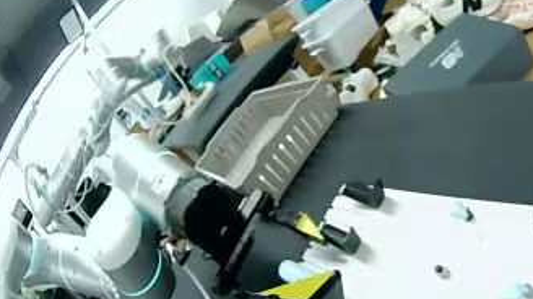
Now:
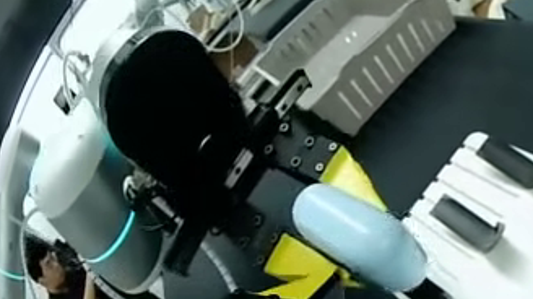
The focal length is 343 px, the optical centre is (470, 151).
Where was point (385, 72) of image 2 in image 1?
[290, 155]
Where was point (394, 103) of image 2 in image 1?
[299, 177]
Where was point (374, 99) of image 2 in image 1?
[285, 177]
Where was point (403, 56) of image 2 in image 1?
[301, 141]
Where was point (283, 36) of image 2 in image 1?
[214, 142]
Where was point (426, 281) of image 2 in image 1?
hidden
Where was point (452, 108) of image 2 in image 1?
[335, 171]
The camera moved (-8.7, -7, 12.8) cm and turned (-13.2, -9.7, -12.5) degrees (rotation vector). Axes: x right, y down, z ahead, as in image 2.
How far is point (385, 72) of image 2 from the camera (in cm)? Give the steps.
In image 1: (290, 155)
Lens distortion: too large to triangulate
Depth by eye ≈ 40.9 cm
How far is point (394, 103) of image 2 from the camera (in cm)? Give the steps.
In image 1: (299, 177)
Lens distortion: too large to triangulate
Depth by eye ≈ 41.5 cm
